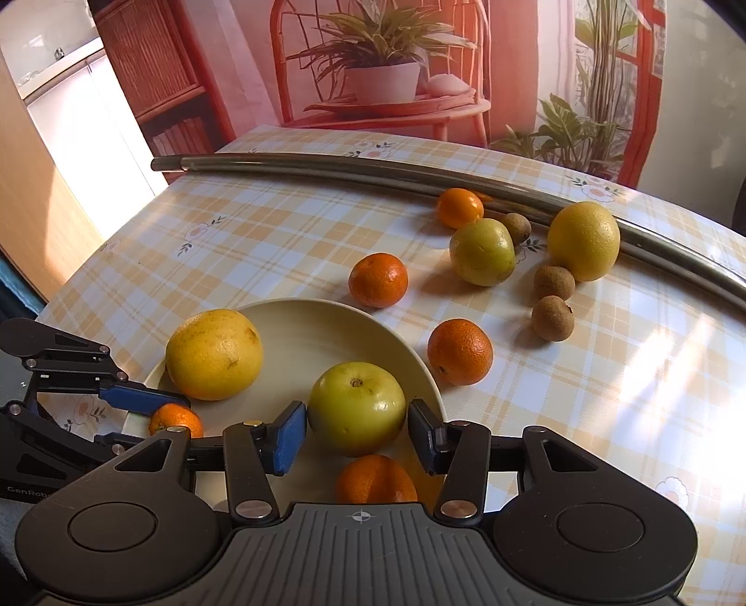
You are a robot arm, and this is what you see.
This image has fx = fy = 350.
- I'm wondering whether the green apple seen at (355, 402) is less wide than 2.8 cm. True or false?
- false
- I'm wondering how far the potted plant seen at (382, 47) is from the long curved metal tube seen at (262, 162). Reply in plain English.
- The vector from the long curved metal tube seen at (262, 162) to the potted plant seen at (382, 47) has a length of 35 cm.
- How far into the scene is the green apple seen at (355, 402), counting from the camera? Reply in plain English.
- From where the picture was taken, the green apple seen at (355, 402) is about 14 cm away.
